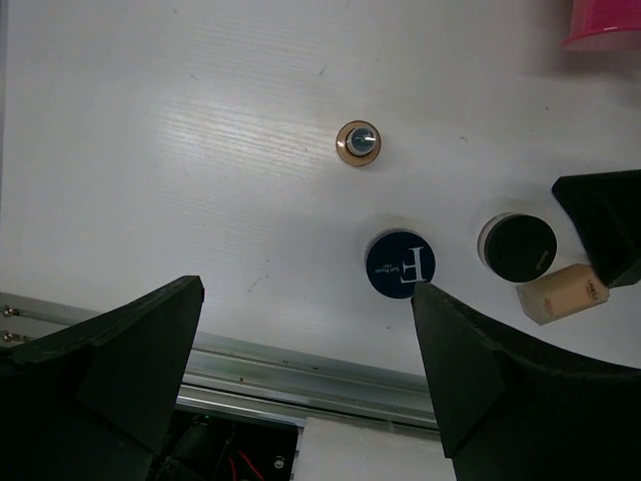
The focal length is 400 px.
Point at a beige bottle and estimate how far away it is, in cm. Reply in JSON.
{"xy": [573, 290], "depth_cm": 35.1}
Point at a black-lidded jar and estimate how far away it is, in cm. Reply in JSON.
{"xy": [517, 243], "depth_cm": 34.9}
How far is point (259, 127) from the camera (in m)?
0.363
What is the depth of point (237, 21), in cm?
34.6
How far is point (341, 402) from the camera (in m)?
0.425
